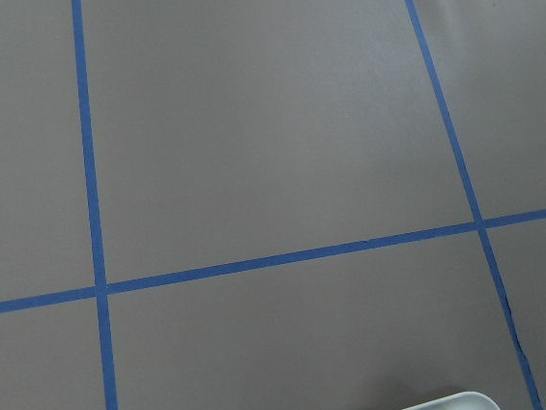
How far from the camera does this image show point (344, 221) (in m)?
0.476

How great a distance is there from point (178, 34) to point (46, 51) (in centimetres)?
14.2

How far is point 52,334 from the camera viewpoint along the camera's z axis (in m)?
0.409

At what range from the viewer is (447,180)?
1.658 feet

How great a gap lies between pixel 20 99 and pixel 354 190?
0.362 m

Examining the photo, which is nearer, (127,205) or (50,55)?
(127,205)

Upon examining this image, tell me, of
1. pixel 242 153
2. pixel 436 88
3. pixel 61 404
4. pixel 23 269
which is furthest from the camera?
pixel 436 88

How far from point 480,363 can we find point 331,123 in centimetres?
29.5

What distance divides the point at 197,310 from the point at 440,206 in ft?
0.928

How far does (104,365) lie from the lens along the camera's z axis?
0.407 m

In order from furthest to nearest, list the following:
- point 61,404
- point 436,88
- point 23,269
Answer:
1. point 436,88
2. point 23,269
3. point 61,404

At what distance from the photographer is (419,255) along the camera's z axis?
1.561 feet

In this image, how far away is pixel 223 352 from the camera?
1.389 ft

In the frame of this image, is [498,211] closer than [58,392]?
No

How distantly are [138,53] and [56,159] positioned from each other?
5.78 inches

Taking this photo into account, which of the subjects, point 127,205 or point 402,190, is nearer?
point 127,205

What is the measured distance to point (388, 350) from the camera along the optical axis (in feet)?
1.456

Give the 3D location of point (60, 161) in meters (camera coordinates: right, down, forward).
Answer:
(-0.214, -0.044, 0.454)

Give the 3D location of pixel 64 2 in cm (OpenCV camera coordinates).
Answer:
(-23.4, -22.7, 50.4)

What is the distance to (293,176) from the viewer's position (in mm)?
482

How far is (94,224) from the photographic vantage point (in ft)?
1.446

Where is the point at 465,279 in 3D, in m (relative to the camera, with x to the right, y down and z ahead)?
(0.204, 0.079, 0.475)

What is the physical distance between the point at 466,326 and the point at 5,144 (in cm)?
50.2
